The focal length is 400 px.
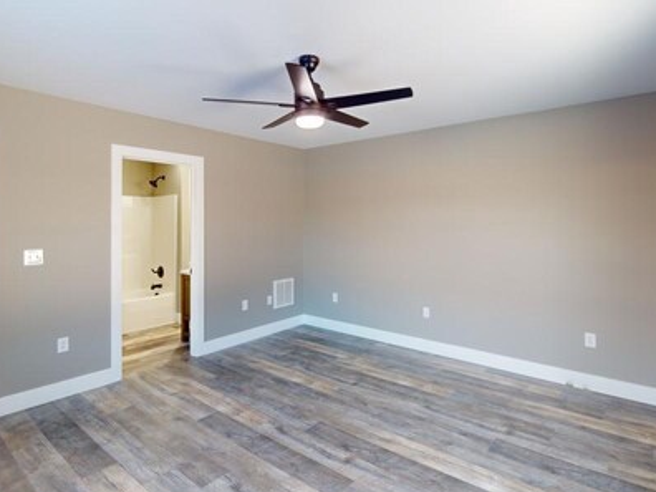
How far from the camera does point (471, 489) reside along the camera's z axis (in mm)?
2159

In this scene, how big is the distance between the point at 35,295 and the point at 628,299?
4.82 meters

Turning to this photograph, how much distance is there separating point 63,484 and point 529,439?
9.38 feet

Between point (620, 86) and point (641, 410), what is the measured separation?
247 cm

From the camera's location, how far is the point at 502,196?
393cm

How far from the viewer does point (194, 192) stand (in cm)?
436

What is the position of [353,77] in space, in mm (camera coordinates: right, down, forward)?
(183, -1191, 2866)

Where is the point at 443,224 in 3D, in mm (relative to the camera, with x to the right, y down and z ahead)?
(1253, -230, 4360)

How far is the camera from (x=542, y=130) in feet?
12.0

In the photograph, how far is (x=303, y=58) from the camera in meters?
2.52

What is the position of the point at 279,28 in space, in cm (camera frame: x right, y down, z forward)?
(-26, -118, 221)

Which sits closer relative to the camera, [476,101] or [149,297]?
[476,101]

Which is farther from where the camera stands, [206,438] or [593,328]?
[593,328]

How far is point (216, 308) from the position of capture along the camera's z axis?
180 inches

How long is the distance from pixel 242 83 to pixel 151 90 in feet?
2.51

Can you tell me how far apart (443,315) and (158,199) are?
488 cm

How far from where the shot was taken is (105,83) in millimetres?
3035

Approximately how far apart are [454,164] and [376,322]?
2.07m

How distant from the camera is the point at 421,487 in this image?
218 centimetres

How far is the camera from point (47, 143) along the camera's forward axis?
3.27 metres

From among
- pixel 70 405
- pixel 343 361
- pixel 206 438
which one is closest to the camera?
pixel 206 438

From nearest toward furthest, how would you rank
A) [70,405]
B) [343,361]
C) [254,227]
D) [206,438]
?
[206,438]
[70,405]
[343,361]
[254,227]
